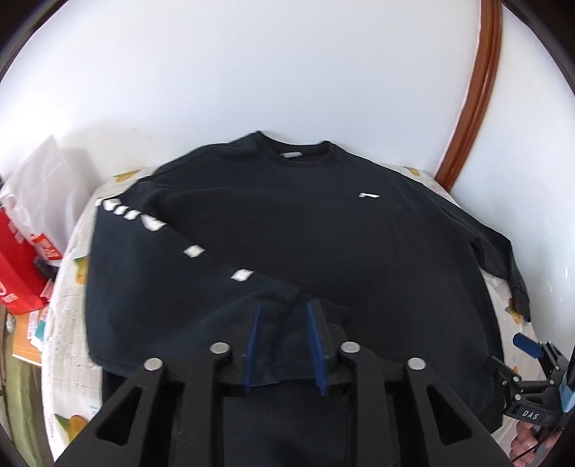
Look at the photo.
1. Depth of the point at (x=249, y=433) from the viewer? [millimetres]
117 millimetres
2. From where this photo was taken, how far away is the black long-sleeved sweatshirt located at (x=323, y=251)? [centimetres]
26.9 centimetres
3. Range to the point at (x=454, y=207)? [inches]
16.0 inches
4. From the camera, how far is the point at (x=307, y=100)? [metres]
0.383 metres
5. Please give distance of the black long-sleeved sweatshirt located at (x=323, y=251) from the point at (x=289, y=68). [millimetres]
358 millimetres
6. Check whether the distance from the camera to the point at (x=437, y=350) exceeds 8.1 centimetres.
Yes
